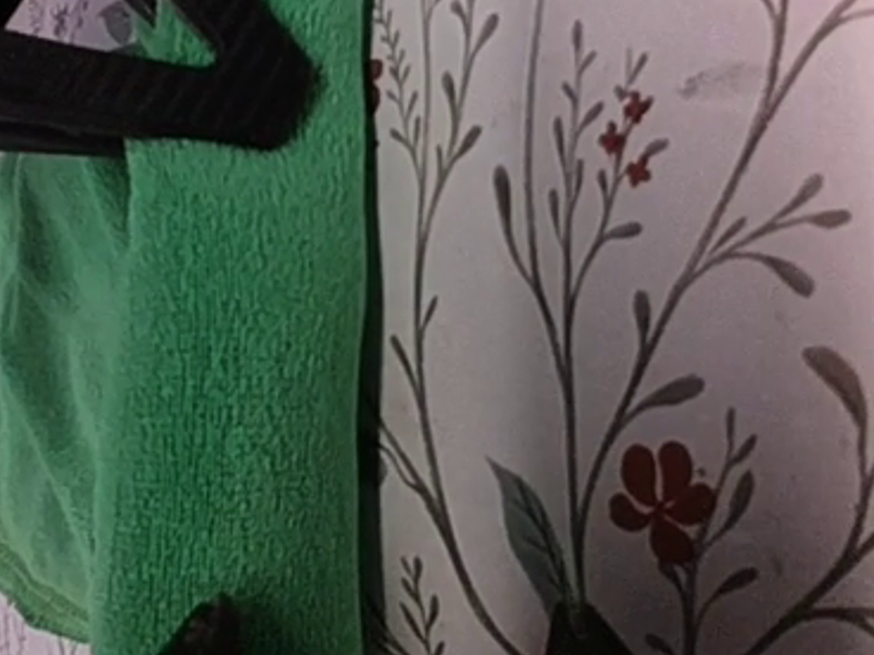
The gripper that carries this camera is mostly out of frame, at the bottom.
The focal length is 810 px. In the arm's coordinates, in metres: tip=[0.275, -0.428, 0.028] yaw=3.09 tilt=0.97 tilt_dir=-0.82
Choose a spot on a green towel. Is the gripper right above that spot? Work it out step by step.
Green towel: at (169, 295)
Where the gripper would land: (510, 601)
Offset right in the picture ≈ -0.029 m
Offset up in the picture ≈ 0.046 m
Picture right, in the arm's axes = (cos(yaw), sin(yaw)) = (cos(3.09), sin(3.09)) = (-0.999, 0.052)
Picture up, in the arm's axes = (-sin(yaw), cos(yaw)) = (-0.052, -0.999)
Move = offset right × picture right + offset up × picture up = -0.029 × (-0.999, 0.052) + 0.046 × (-0.052, -0.999) = (0.027, -0.047) m
New position = tip + move = (0.275, -0.428) + (0.027, -0.047) = (0.302, -0.475) m
Distance to move = √(0.027² + (-0.047)²) = 0.054 m
Lined up (within 0.02 m)? 0.054 ≥ 0.02, so no
